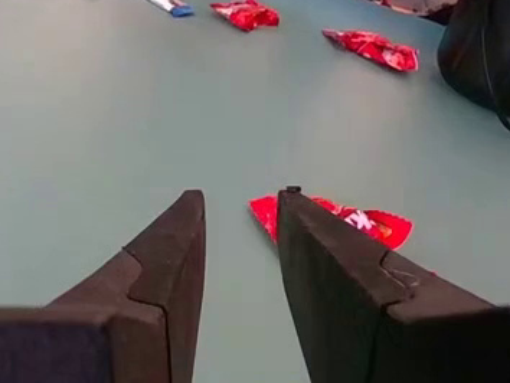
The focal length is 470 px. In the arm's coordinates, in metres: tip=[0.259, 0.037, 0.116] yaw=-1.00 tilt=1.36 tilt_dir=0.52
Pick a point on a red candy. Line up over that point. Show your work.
Red candy: pixel (385, 226)
Where the gripper would land: below the image
Gap right in the image ≈ 0.132 m
Gap up in the image ≈ 0.130 m
Image right, in the arm's axes = (cos(yaw), sin(yaw)) = (cos(-1.00), sin(-1.00)) = (0.540, -0.841)
Image up, in the arm's axes = (-sin(yaw), cos(yaw)) = (0.841, 0.540)
Move = gap right × image right + gap up × image up = 0.132 × (0.540, -0.841) + 0.130 × (0.841, 0.540) = (0.181, -0.041) m
Target = tip + move = (0.259, 0.037) + (0.181, -0.041) = (0.440, -0.004) m
Distance to move = √(0.181² + (-0.041)²) = 0.186 m
Lined up before the move (within 0.02 m)? 0.186 ≥ 0.02, so no
